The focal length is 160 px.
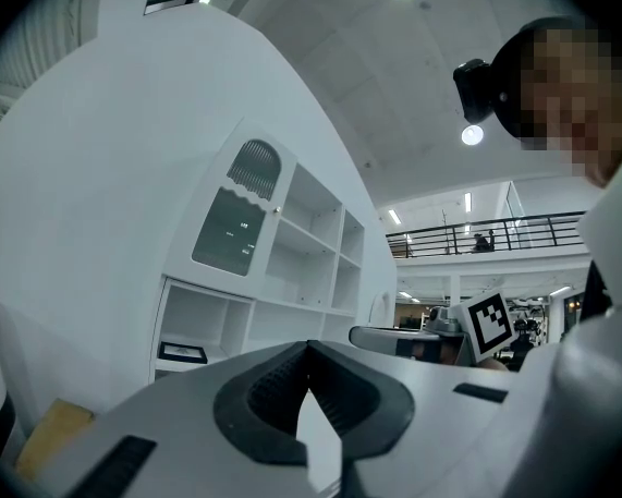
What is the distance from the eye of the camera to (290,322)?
900 mm

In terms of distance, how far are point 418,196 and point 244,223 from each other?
588.8 cm

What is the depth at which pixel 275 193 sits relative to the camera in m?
0.596

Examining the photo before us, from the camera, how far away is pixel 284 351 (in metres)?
0.088

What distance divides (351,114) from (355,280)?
15.296ft

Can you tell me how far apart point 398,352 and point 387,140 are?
536.0 cm

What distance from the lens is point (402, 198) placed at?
5.041 meters

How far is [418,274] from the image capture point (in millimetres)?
3678

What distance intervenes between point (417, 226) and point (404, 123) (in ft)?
10.967

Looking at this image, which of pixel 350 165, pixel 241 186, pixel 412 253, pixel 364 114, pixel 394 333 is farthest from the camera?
pixel 412 253

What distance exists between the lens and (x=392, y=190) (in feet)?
16.605

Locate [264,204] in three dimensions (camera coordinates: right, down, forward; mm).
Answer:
(-164, -159, 556)

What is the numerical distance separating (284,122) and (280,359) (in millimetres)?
1376

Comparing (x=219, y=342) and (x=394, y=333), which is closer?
(x=394, y=333)

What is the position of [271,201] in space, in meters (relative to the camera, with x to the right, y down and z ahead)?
(-0.143, -0.178, 0.584)

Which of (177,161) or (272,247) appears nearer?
(177,161)

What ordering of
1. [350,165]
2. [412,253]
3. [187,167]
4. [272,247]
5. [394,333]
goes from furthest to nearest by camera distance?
[412,253], [350,165], [272,247], [187,167], [394,333]

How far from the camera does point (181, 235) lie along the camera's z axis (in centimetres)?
36.4

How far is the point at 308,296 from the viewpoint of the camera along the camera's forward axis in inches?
34.47

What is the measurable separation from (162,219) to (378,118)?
5.100 m

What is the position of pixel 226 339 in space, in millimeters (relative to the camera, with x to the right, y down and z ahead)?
(-338, 361, 555)

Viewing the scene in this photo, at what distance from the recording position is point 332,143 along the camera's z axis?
1500 mm

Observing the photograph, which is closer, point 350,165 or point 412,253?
point 350,165
